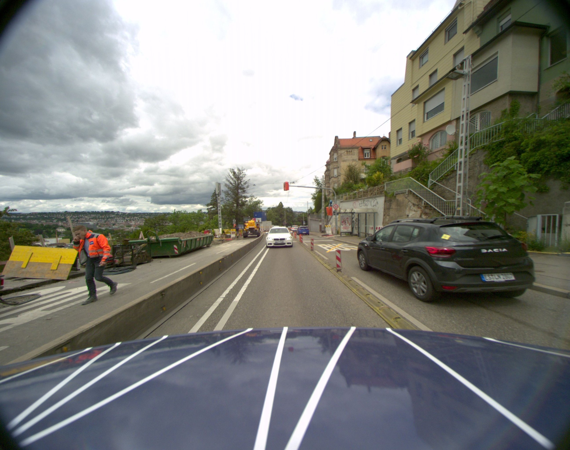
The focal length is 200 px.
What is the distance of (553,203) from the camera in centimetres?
818

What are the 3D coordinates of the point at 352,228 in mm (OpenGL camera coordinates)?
(7391, -162, -22159)

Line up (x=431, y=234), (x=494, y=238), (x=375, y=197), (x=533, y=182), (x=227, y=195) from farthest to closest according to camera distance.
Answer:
(x=227, y=195) → (x=375, y=197) → (x=533, y=182) → (x=431, y=234) → (x=494, y=238)

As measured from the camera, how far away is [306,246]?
49.0ft

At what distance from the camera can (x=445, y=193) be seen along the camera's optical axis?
511 inches

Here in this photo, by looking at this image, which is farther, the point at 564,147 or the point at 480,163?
the point at 480,163

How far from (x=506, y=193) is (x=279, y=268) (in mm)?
9215

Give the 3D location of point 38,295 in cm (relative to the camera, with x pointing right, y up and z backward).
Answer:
(-682, -188, -550)

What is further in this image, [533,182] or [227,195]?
[227,195]

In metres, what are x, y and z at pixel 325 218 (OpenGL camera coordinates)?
(7.37, 1.68, -37.48)

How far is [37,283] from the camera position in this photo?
6.36 meters

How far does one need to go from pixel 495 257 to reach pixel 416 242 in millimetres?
1331

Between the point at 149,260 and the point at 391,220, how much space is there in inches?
637

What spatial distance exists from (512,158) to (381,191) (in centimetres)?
893

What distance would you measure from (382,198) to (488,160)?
705 cm

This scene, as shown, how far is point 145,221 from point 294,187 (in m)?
67.2

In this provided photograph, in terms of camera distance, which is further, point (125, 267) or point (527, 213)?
point (527, 213)

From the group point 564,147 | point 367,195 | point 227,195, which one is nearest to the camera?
point 564,147

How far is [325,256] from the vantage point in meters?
10.1

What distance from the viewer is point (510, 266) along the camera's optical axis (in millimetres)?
2451

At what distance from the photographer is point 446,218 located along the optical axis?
437 inches

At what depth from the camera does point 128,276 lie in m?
7.34

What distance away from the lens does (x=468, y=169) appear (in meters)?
9.71
